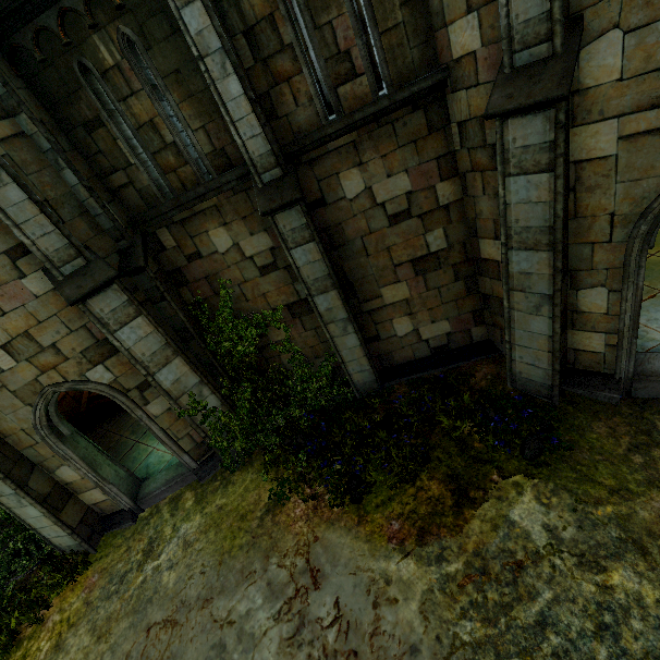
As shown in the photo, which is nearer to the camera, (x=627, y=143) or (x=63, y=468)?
(x=627, y=143)

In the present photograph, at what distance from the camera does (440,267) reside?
7689mm

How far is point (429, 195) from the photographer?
274 inches

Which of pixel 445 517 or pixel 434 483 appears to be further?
pixel 434 483

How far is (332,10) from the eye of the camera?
5557 millimetres

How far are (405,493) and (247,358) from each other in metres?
4.80

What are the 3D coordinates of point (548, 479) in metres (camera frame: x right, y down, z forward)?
(3.69, 2.53, 5.85)

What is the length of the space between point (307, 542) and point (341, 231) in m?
6.26

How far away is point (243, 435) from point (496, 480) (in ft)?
18.6

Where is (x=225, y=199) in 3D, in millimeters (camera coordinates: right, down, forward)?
(-2149, -2688, 7236)

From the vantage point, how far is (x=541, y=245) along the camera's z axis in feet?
18.0

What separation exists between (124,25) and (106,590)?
1100 centimetres

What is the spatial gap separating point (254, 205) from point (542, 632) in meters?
8.31

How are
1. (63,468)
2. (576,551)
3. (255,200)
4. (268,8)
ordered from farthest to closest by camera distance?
(63,468) → (255,200) → (268,8) → (576,551)

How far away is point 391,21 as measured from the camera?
5611mm

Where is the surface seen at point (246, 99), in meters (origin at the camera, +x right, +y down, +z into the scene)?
(-1.40, -3.87, 5.91)

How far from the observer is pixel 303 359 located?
9.20 meters

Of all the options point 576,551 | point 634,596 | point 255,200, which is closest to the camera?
point 634,596

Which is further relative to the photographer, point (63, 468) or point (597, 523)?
point (63, 468)

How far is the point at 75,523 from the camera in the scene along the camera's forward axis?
8.49m

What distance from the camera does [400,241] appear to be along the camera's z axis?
7451 millimetres

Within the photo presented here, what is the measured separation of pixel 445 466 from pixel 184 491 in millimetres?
6736

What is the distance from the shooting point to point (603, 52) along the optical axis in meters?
4.28
